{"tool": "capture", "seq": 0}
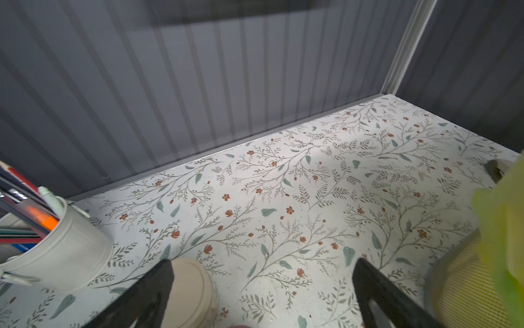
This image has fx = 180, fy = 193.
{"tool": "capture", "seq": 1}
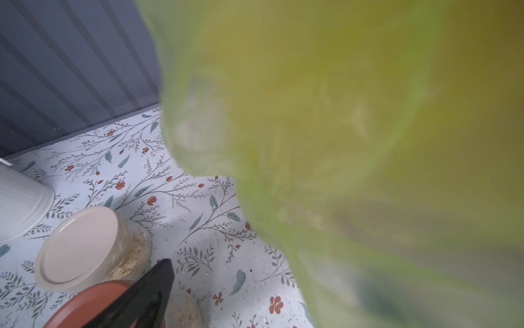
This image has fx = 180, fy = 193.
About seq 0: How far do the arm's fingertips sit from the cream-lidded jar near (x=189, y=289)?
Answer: 18.5 centimetres
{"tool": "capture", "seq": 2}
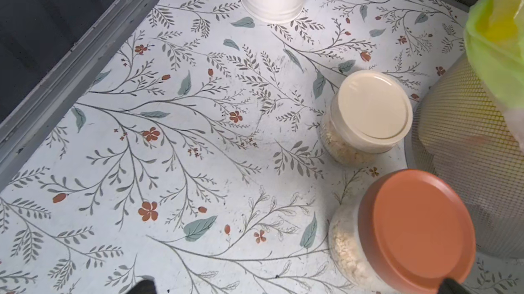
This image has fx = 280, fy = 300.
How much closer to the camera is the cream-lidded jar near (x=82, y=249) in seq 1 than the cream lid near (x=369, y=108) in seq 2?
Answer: 8.7 centimetres
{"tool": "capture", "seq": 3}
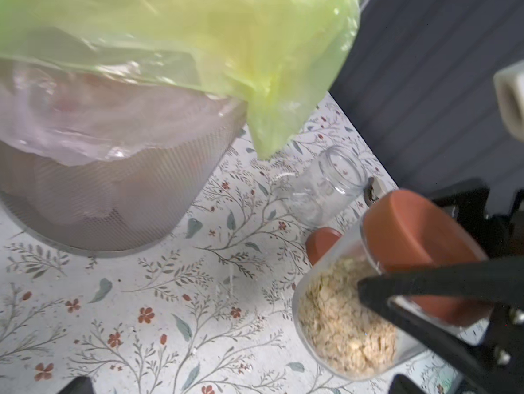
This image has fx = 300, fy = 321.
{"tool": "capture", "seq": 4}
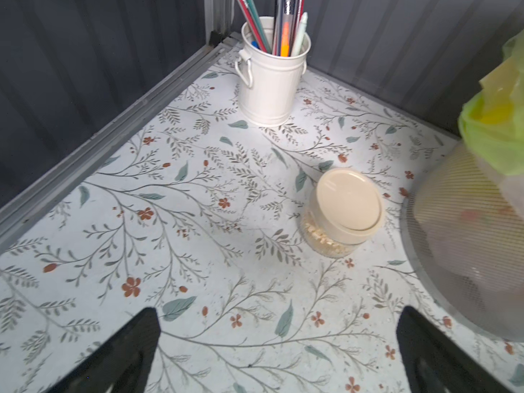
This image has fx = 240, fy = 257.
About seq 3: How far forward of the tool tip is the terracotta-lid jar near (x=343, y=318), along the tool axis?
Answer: 7.7 centimetres
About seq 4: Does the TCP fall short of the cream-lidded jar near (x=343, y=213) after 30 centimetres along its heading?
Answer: nope
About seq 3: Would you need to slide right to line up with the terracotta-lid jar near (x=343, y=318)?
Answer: yep
